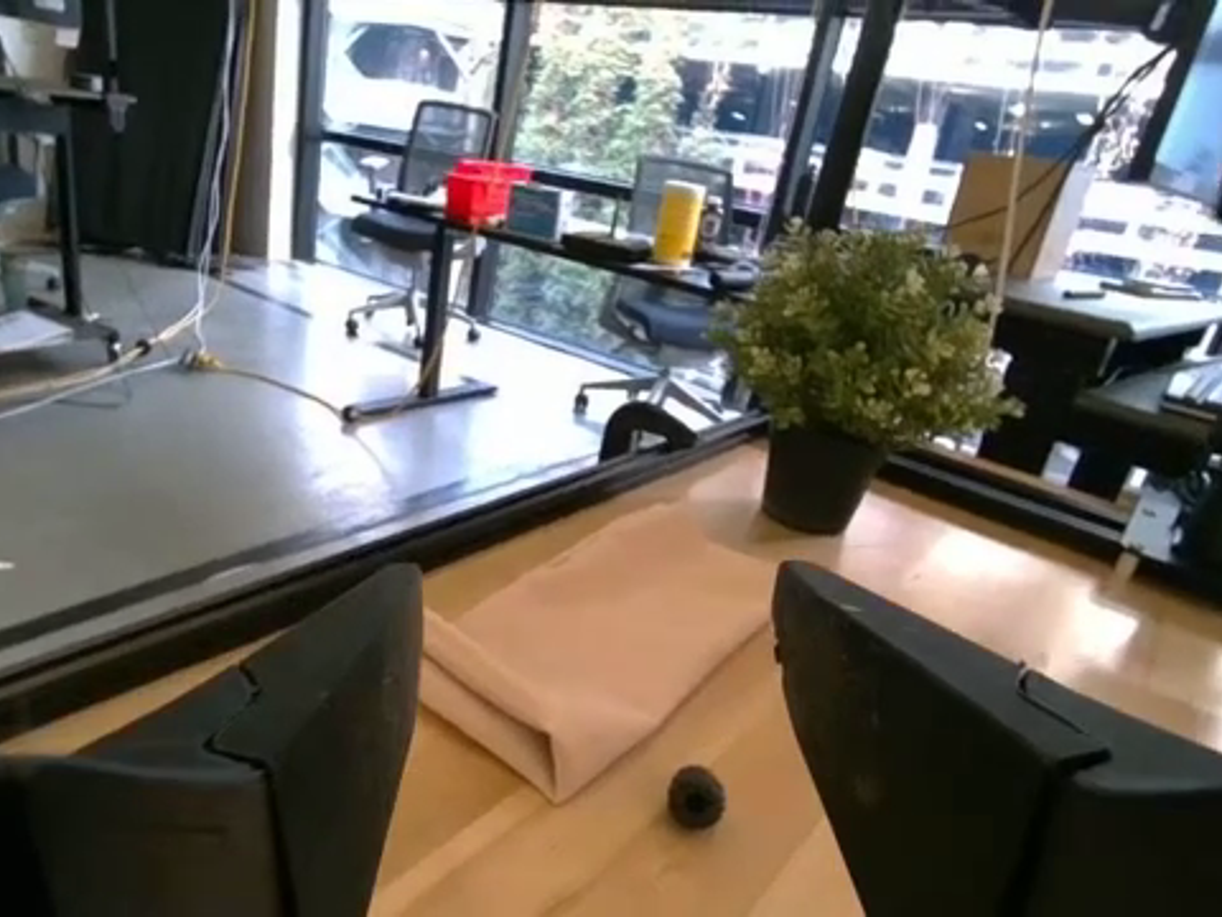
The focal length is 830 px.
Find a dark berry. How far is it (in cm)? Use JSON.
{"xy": [698, 798], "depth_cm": 32.7}
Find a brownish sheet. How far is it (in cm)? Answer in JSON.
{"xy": [607, 638], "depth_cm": 42.7}
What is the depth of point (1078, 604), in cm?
55.9
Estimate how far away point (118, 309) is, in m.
3.621
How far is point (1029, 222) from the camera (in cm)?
109.6
